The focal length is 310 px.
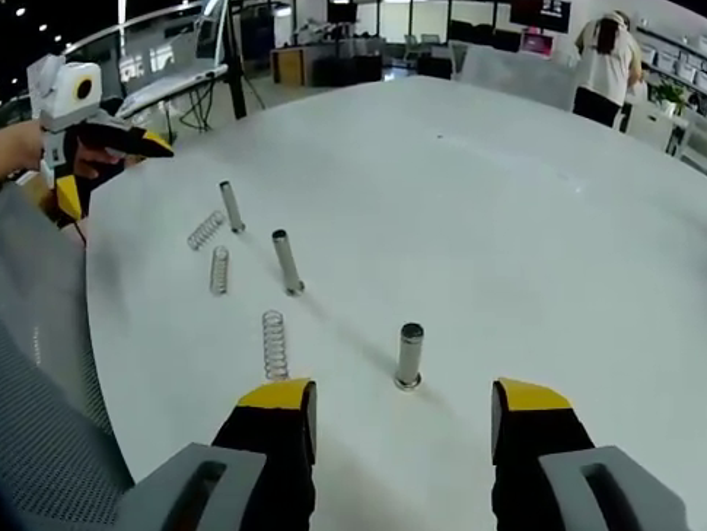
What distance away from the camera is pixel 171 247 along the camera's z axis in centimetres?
31.3

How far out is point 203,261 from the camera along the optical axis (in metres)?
0.29

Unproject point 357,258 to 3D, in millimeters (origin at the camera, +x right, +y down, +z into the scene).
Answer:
(4, -6, 276)

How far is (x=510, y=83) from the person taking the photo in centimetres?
85.3

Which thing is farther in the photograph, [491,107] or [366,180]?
[491,107]

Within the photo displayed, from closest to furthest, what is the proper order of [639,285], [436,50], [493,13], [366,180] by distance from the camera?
[639,285] → [366,180] → [493,13] → [436,50]

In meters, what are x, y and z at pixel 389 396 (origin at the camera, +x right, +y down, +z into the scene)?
(0.021, 0.082, 0.181)

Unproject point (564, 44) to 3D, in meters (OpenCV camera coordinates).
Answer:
(2.081, -2.270, 1.989)

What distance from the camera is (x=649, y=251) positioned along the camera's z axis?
24.3 cm

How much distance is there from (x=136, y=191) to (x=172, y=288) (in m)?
0.32

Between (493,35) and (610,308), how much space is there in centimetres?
429.3

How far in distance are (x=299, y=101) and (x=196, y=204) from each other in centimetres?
54.0

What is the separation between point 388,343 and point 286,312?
0.08 m

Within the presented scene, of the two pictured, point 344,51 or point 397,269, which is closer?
point 397,269

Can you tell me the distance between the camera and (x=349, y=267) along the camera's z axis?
0.27m

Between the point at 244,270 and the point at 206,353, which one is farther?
the point at 244,270

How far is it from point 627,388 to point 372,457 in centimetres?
18.8

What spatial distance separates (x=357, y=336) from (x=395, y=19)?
5.55 meters

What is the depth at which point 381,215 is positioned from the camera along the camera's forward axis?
1.060ft

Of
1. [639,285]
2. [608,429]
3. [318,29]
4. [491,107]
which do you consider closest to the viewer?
[608,429]

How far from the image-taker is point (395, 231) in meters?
0.30

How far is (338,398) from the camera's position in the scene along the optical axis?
0.597 feet

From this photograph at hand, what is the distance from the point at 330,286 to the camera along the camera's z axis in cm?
25.5
